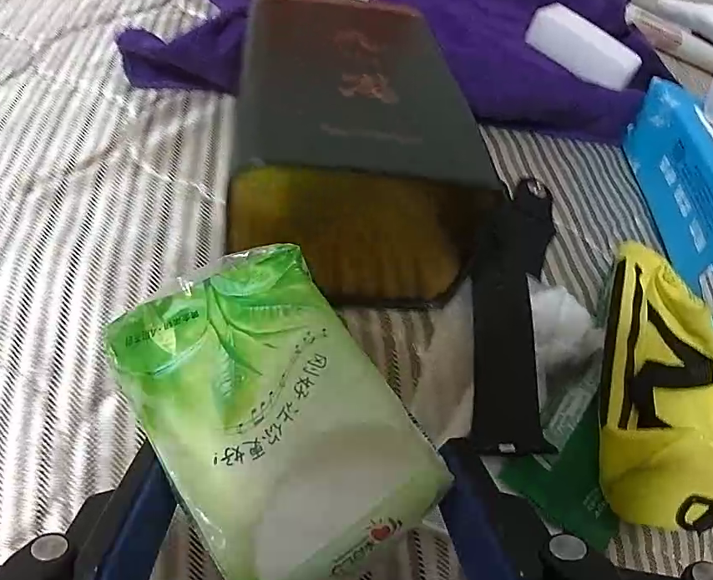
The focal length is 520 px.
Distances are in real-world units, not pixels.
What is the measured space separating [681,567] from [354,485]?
0.155 m

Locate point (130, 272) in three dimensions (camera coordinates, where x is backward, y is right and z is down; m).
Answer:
(-0.170, -0.080, -0.007)

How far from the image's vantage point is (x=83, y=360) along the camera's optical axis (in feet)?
0.485

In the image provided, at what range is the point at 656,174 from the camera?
255mm

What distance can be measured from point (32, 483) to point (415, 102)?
0.541 feet

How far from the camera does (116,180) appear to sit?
194mm

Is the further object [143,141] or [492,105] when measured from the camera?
[492,105]

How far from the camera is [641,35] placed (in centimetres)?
35.5

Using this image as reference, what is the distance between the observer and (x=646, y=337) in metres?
0.174

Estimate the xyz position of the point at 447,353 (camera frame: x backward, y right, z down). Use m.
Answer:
(-0.179, 0.033, 0.022)

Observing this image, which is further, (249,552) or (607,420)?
(607,420)

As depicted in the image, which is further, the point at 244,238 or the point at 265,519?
the point at 244,238

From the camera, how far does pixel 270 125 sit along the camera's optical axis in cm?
13.3

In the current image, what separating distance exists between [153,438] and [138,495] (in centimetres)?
1.4

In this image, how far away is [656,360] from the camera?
0.171 m

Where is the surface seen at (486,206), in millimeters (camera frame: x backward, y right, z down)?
(-143, 37, -24)

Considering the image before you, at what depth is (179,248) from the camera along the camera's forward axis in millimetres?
179

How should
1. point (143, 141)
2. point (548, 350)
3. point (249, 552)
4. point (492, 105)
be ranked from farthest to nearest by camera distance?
point (492, 105), point (143, 141), point (548, 350), point (249, 552)

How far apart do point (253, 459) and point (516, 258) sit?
13.2 cm

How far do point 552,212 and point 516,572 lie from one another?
0.654ft

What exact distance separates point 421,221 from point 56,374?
123 mm

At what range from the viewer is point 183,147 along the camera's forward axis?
0.692 ft

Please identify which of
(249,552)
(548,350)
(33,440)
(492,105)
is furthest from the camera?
(492,105)
